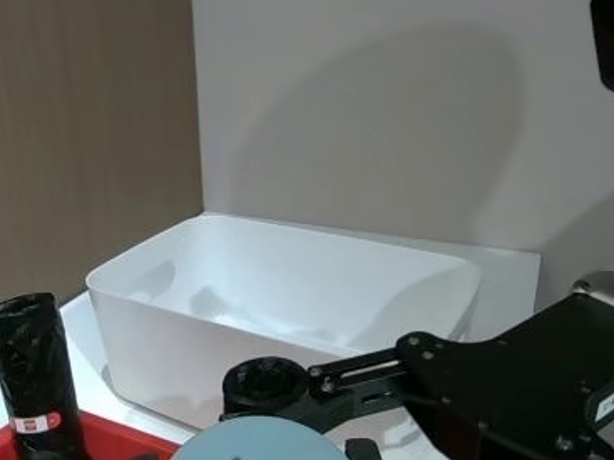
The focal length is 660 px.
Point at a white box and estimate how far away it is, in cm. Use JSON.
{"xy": [218, 291], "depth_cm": 71.1}
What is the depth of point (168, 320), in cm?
50.8
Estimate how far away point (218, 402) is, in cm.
52.1
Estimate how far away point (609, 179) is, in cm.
80.0
